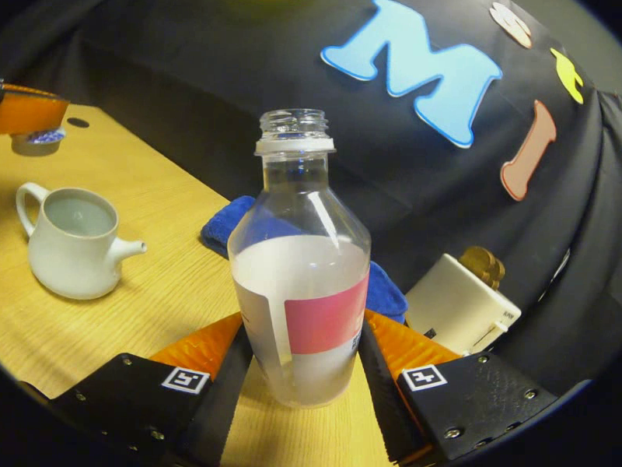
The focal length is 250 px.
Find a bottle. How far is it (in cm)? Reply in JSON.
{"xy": [298, 240], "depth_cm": 8.6}
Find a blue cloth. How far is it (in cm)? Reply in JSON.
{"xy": [385, 299], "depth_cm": 35.4}
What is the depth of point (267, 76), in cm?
39.3
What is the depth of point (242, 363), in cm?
9.7
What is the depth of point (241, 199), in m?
0.419
